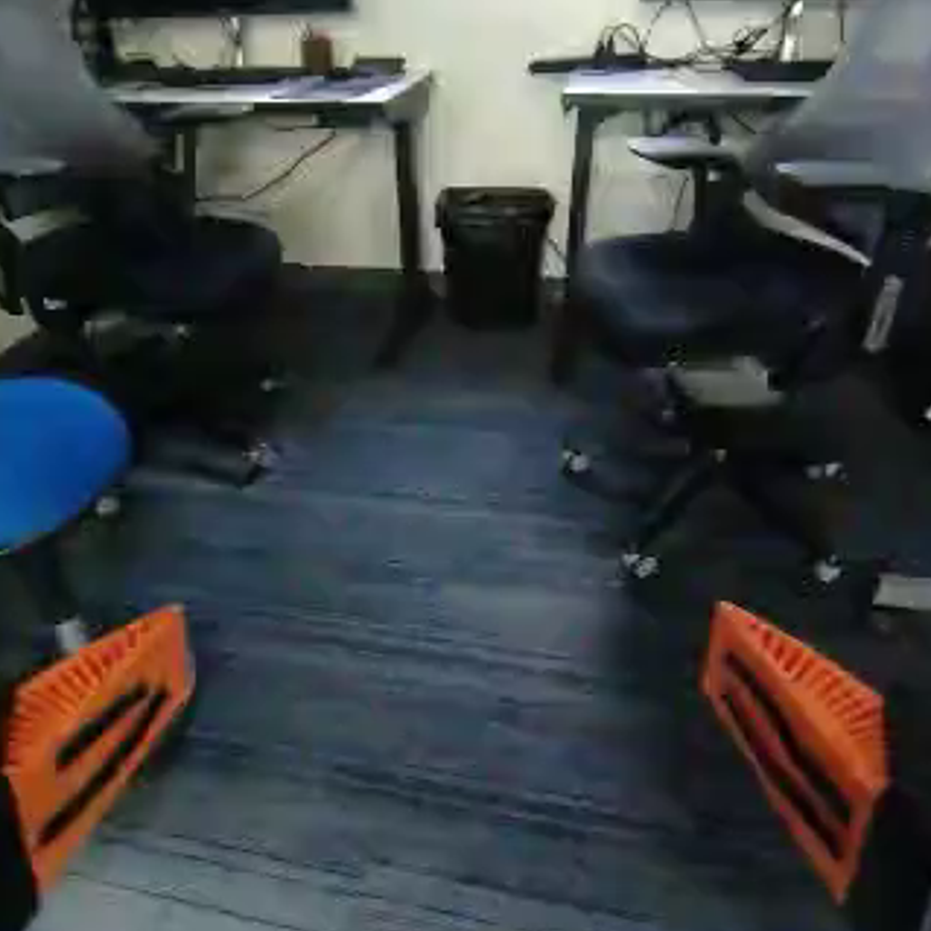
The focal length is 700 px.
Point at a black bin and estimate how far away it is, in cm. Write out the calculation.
Location: (494, 232)
Edges: (445, 258), (541, 258)
Size in pixels = 541 - 445 = 96 px
Real size ≈ 31.2 cm
Distance = focal length * real size / size in pixels = 700 * 31.2 / 96 = 227.5 cm
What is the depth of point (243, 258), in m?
1.49
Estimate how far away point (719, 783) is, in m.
1.04
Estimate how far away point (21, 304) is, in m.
1.42
